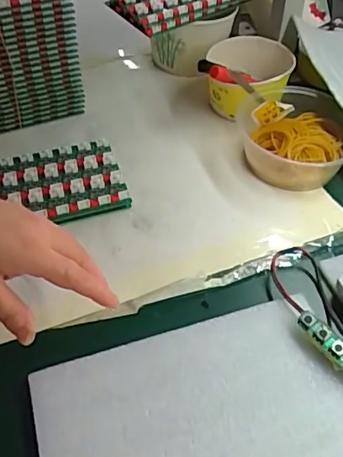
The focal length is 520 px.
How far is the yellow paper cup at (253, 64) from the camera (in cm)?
66.8
